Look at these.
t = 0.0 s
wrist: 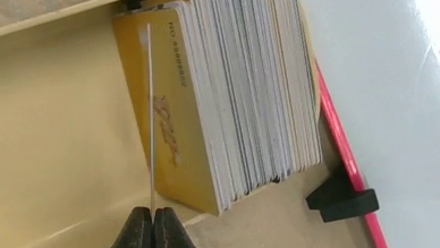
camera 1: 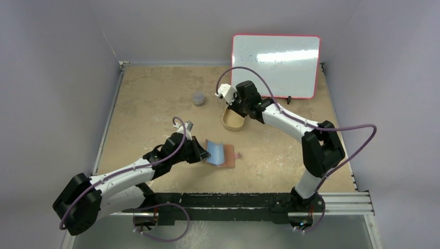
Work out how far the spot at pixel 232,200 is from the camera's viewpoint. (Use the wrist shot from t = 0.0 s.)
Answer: approx. 20.2 centimeters
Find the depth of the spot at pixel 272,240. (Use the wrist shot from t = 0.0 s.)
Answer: approx. 29.2 centimeters
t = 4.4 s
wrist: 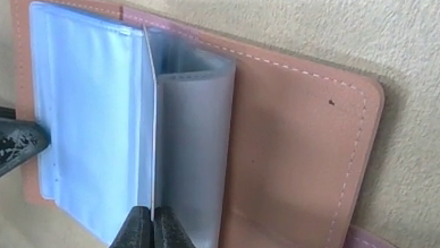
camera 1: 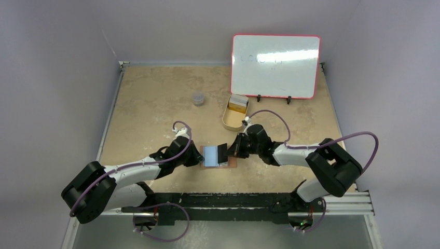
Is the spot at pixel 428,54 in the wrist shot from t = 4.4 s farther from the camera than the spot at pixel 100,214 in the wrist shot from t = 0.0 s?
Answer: nope
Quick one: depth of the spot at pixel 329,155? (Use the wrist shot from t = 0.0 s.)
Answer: approx. 30.4 centimeters
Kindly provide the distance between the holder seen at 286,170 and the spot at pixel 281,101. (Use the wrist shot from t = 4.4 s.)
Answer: approx. 2.1 centimeters
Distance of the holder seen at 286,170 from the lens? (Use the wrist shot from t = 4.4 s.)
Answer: approx. 14.9 centimeters
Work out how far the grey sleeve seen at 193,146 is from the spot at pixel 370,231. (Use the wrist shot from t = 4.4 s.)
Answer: approx. 5.4 centimeters
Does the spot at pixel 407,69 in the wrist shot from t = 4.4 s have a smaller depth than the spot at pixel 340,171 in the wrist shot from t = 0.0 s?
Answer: yep
